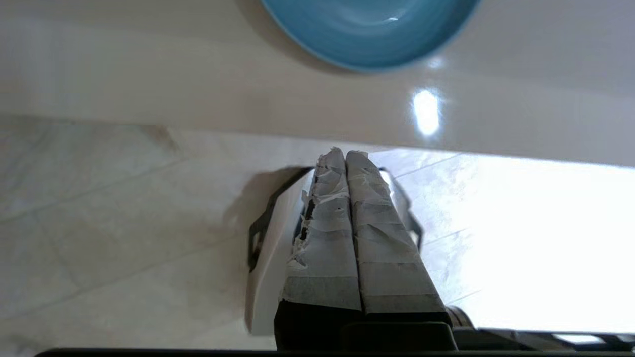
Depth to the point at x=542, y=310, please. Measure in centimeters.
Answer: 159.4
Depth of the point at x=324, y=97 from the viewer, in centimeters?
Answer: 28.0
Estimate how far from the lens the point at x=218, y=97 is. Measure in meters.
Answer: 0.265
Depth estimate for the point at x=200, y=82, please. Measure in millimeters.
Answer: 260
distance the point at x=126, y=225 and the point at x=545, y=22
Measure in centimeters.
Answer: 127.8
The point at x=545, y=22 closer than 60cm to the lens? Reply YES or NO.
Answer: YES.
